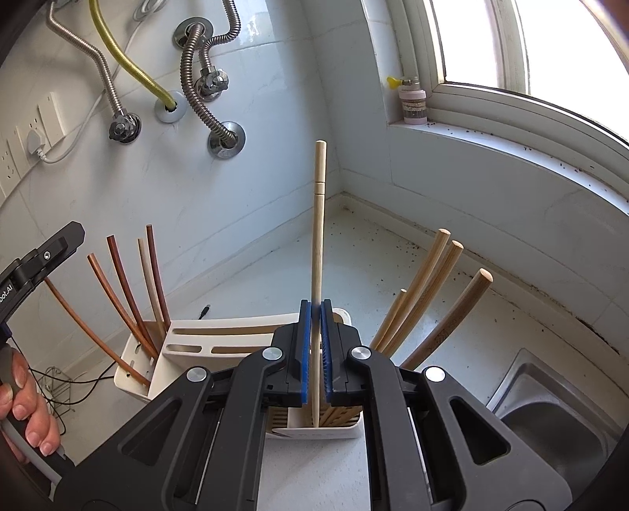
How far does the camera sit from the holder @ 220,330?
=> ~171 mm.
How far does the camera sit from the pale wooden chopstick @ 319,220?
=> ~115 mm.
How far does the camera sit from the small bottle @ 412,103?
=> ~303 mm.
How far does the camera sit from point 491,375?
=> ~212 mm.
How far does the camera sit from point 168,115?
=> ~279 mm.
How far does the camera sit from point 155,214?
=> ~343 mm.
